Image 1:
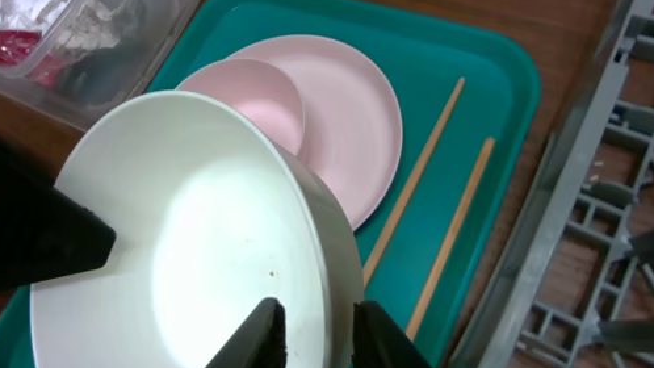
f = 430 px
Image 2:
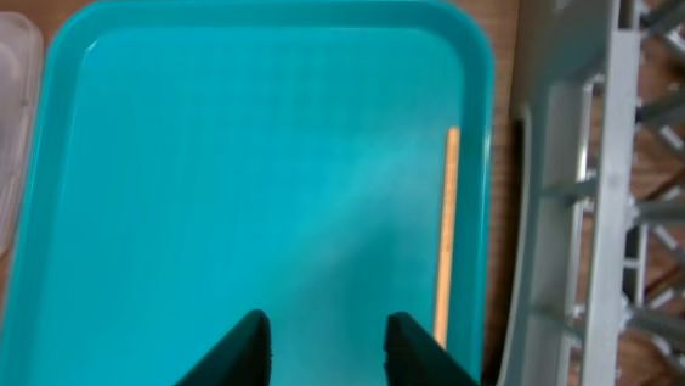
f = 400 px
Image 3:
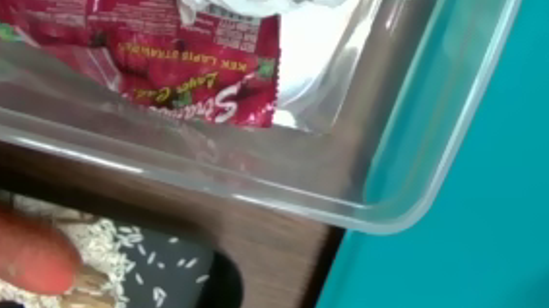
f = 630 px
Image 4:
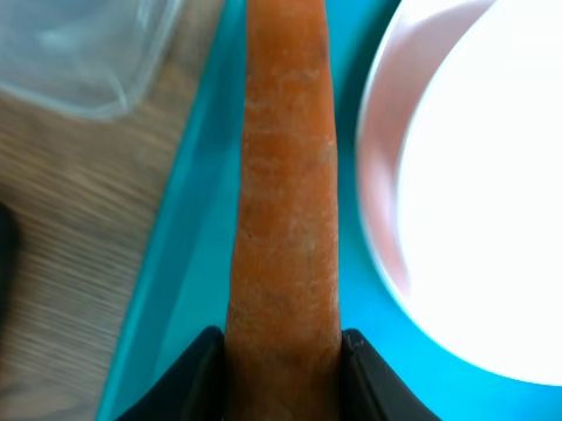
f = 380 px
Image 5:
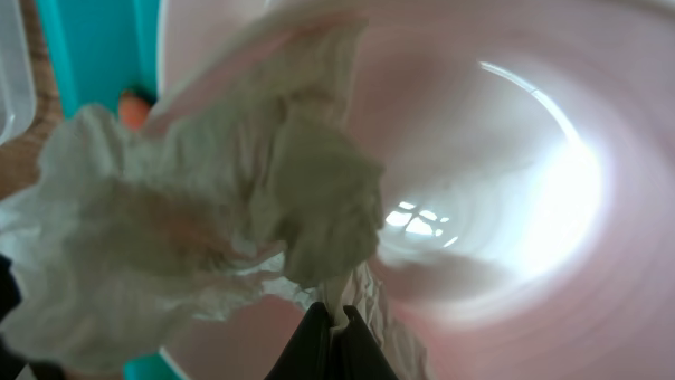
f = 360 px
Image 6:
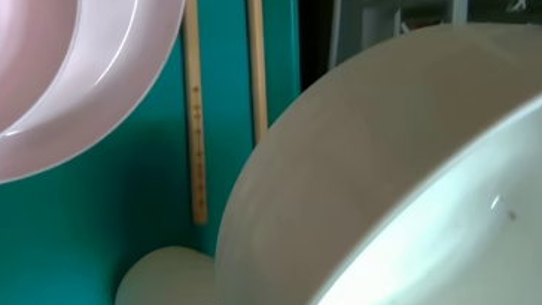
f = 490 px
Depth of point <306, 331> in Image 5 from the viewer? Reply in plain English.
Roughly 7.6 centimetres from the viewpoint.

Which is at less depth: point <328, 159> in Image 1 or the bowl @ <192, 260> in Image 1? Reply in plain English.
The nearer one is the bowl @ <192, 260> in Image 1.

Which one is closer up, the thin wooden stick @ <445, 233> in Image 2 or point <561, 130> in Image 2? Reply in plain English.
Point <561, 130> in Image 2.

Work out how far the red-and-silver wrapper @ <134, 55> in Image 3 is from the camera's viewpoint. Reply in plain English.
The red-and-silver wrapper @ <134, 55> in Image 3 sits about 27.4 centimetres away.

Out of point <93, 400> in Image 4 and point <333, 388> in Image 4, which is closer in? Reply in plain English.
That would be point <333, 388> in Image 4.

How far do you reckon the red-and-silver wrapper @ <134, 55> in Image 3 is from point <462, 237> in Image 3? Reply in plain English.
That's roughly 20.5 centimetres.

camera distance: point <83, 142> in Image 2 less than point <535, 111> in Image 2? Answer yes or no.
no

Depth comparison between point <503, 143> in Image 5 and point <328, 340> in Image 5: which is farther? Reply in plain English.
Point <503, 143> in Image 5 lies farther out.

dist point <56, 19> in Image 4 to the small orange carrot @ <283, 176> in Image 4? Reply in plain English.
11.1 centimetres

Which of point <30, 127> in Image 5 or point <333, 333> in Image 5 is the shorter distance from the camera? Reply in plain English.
I'd say point <333, 333> in Image 5.

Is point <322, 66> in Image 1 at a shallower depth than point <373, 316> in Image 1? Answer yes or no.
no

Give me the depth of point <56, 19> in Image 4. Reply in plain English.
It's about 13.4 centimetres away.

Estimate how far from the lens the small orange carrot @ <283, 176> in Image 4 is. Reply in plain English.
It's roughly 8.6 centimetres from the lens.

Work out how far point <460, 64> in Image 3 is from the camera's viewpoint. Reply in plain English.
I'd estimate 23.0 centimetres.

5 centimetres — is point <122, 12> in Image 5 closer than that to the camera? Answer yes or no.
no

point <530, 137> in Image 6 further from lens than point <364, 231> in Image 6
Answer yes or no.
yes

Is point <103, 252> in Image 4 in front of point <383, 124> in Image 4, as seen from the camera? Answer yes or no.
no

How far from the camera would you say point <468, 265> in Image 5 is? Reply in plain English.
It's roughly 11.3 centimetres from the lens.

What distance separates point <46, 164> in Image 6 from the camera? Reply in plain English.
Close to 19.2 centimetres.

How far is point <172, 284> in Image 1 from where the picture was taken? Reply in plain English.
Roughly 16.8 centimetres.

